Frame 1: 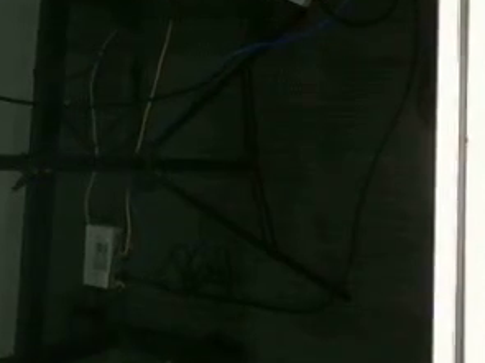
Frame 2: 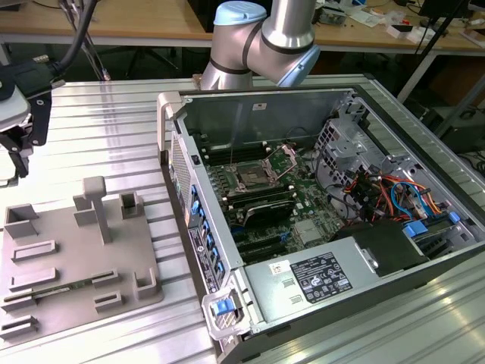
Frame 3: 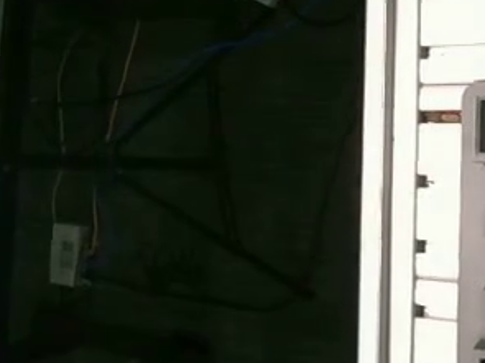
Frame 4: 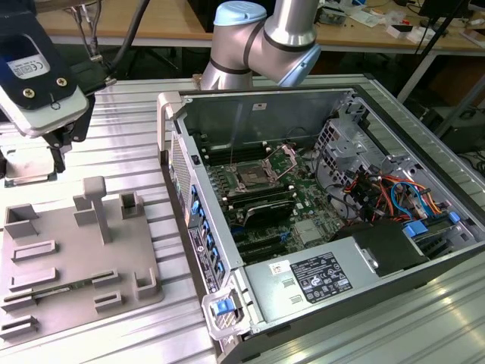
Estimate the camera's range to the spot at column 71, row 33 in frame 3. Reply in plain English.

About 1.61 m.

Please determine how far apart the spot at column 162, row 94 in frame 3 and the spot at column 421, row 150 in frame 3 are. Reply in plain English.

Just about 1.13 m.

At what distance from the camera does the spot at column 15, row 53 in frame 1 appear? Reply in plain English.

The depth is 1.51 m.

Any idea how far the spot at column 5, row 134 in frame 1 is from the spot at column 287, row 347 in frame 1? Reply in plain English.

0.78 m or so.

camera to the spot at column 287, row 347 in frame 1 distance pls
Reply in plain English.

It's 1.30 m away.

